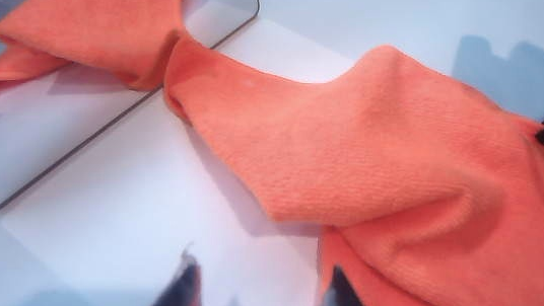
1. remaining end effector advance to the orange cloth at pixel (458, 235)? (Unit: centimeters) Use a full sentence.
The gripper's remaining advance to be level with the orange cloth at pixel (458, 235) is 10.7 cm.
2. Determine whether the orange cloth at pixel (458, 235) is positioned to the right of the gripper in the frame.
yes
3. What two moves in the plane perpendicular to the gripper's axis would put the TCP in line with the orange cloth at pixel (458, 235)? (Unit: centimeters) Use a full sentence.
To line the gripper up with the orange cloth at pixel (458, 235) in its own frame, it should move 8.4 cm right and 9.4 cm down.
